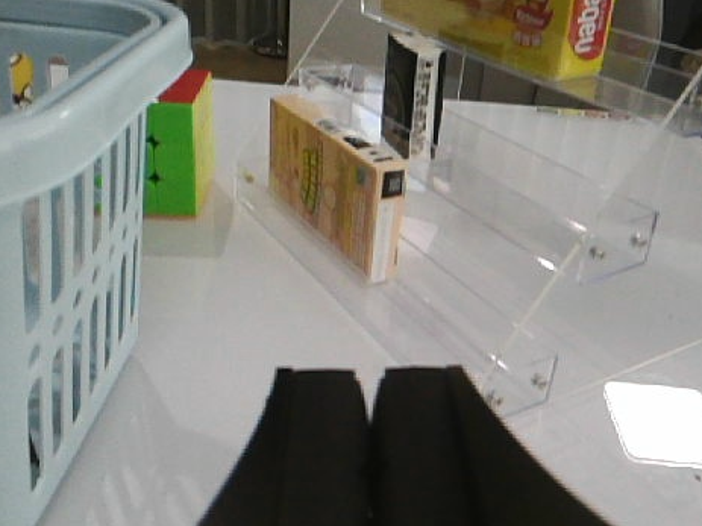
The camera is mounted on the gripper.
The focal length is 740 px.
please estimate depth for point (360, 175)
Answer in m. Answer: 0.475 metres
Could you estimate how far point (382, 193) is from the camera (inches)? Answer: 18.4 inches
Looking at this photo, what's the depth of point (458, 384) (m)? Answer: 0.108 metres
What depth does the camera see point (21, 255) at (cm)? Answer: 23.7 centimetres
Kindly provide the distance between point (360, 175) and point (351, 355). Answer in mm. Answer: 116 millimetres
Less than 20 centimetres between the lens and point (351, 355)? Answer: nope
